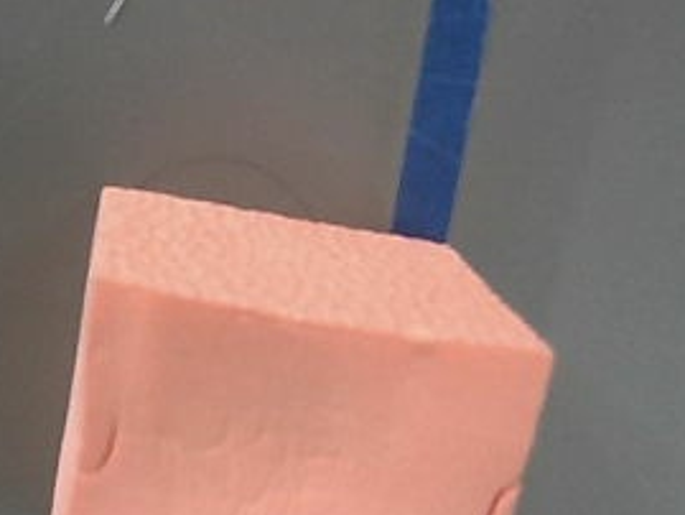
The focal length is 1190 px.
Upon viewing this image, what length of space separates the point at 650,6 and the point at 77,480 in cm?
12.1

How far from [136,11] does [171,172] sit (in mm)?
26

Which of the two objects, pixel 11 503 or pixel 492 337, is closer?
pixel 492 337

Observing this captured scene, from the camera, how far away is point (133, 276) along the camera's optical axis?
0.142 metres

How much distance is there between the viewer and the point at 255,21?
0.192 m

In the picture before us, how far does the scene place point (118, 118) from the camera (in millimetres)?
193

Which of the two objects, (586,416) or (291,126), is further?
(586,416)

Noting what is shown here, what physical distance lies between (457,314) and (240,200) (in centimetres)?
5.3

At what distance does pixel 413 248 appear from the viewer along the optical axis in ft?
0.649

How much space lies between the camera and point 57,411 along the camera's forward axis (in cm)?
20.3

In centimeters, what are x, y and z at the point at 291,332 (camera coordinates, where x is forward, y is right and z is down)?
(14.3, -0.6, 0.9)

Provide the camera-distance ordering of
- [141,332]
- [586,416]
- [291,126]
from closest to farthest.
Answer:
[141,332]
[291,126]
[586,416]

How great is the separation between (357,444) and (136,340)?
0.031 meters

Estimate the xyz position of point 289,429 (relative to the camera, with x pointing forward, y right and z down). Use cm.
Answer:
(14.6, -0.7, 2.1)

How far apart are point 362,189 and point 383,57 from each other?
2.2 centimetres

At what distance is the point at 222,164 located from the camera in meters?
0.197

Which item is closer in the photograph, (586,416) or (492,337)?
(492,337)

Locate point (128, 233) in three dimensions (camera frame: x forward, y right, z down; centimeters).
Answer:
(16.5, -3.0, -0.3)

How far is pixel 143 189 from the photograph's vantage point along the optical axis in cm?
19.6

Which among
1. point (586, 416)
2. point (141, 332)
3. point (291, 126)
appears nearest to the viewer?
point (141, 332)

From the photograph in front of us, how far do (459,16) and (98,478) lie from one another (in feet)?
0.320

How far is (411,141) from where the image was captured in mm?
201

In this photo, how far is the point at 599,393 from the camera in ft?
0.715
